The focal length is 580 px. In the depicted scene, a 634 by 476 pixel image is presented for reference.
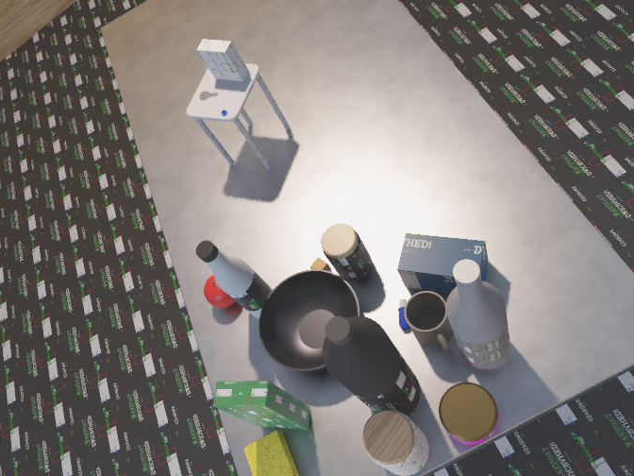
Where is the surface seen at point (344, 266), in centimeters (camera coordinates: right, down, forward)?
(4.7, 4.9, 98.6)

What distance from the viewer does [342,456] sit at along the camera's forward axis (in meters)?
0.907

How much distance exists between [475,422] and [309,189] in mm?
552

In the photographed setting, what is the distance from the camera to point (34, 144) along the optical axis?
2.586m

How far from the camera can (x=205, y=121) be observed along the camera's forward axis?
4.460ft

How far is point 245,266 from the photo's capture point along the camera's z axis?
95.8cm

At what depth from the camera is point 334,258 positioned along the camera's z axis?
968mm

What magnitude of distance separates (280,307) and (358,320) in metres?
0.333

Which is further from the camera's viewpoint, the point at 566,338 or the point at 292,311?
the point at 292,311

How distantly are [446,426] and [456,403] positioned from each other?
0.036 metres

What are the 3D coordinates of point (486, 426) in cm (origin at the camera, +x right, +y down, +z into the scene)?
(24.3, 27.0, 82.7)

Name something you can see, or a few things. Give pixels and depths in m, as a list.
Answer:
- mug (427, 317): 0.962 m
- bowl (304, 317): 1.036 m
- can (469, 413): 0.843 m
- bottle (369, 365): 0.702 m

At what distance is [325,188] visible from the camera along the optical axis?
1158 millimetres

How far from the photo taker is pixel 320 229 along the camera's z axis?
1116mm

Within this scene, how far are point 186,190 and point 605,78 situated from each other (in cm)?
136.3

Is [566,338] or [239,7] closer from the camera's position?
[566,338]

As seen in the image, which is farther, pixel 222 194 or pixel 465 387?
pixel 222 194

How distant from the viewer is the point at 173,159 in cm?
133.5
